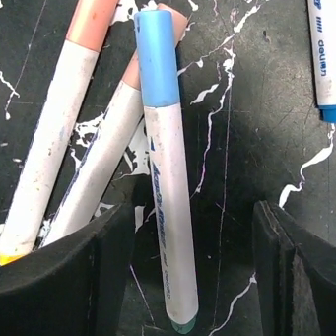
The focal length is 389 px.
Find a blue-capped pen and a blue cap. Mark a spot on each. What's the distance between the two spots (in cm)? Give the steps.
Blue-capped pen: pixel (176, 249), depth ≈ 14.5 cm
Blue cap: pixel (157, 58), depth ≈ 12.3 cm
Gap in the image plane ≈ 6.6 cm
Depth gap = 14.5 - 12.3 = 2.2 cm
Total distance = √(gap in the image plane² + depth gap²) = √(6.6² + 2.2²) = 7.0 cm
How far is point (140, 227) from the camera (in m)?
0.158
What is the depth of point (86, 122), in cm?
15.0
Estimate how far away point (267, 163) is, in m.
0.150
